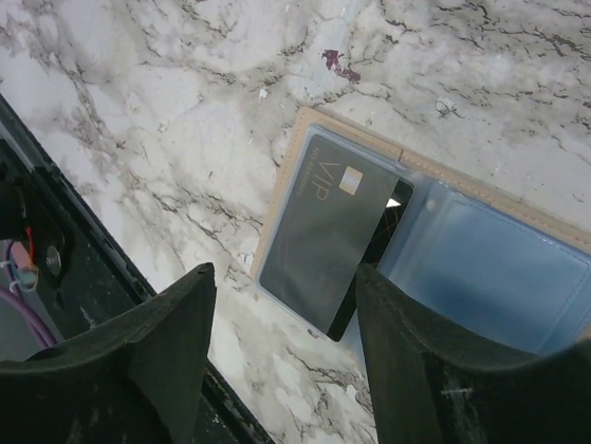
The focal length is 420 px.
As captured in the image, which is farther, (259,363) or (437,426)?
(259,363)

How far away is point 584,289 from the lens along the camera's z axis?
141 millimetres

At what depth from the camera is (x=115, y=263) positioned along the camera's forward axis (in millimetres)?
366

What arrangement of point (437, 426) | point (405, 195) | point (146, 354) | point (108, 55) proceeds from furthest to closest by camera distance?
point (108, 55) > point (405, 195) > point (146, 354) > point (437, 426)

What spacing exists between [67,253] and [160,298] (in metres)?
0.344

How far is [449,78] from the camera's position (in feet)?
0.541

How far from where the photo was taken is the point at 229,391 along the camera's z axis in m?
0.279

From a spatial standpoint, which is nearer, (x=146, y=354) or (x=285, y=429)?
(x=146, y=354)

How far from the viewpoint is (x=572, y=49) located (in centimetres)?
13.9

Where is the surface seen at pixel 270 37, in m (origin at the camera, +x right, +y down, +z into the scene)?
(-0.014, -0.098, 0.219)

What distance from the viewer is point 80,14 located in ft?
1.112

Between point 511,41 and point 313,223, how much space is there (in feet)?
0.358

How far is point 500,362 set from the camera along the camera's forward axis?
0.062m

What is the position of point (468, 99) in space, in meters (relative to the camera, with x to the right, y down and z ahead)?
(0.068, -0.048, 0.161)

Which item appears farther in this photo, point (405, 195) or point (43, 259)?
point (43, 259)

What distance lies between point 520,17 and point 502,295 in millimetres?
102

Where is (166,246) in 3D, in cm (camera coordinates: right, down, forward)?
(-9.4, 1.8, 30.2)

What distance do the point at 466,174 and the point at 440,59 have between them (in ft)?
0.158

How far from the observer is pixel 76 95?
0.359m

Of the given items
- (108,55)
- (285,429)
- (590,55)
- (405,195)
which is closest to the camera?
(590,55)

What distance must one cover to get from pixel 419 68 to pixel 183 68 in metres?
0.160

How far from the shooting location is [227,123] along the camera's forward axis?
0.247 meters

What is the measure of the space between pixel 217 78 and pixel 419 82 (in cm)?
12.7
